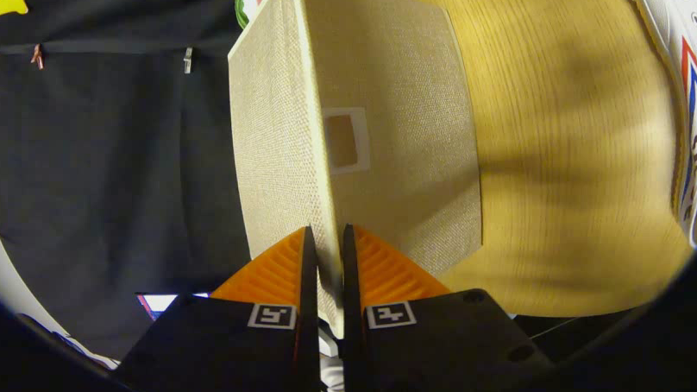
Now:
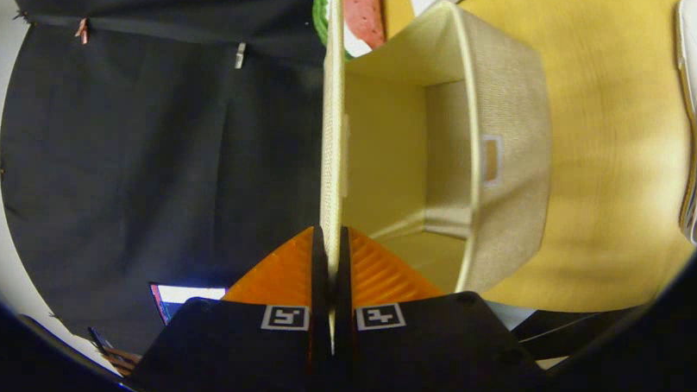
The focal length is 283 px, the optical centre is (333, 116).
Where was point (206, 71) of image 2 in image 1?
[157, 80]
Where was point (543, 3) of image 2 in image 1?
out of view
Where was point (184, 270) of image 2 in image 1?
[166, 278]
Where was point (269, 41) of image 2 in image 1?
[215, 42]
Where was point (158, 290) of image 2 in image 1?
[145, 300]
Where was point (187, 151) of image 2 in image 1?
[149, 161]
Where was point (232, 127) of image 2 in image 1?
[188, 132]
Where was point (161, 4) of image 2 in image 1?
[106, 20]
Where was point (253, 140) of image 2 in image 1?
[210, 143]
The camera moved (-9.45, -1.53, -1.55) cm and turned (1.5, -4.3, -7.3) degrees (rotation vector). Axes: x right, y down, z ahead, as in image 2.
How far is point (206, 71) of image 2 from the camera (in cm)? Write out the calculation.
Match in image 1: (157, 80)
Lens distortion: too large to triangulate
Depth ~ 101.0 cm
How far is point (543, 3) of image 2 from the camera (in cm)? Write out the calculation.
Match in image 1: out of view, so can't triangulate
Depth ~ 25.8 cm
